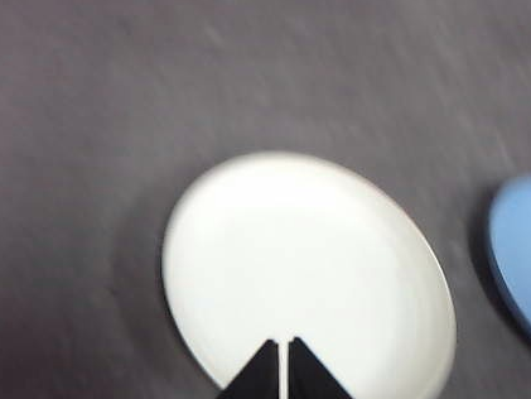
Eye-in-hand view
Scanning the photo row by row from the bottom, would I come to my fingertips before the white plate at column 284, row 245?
yes
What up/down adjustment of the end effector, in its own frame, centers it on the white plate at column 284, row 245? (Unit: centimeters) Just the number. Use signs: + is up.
-9
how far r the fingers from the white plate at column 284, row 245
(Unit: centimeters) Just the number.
28
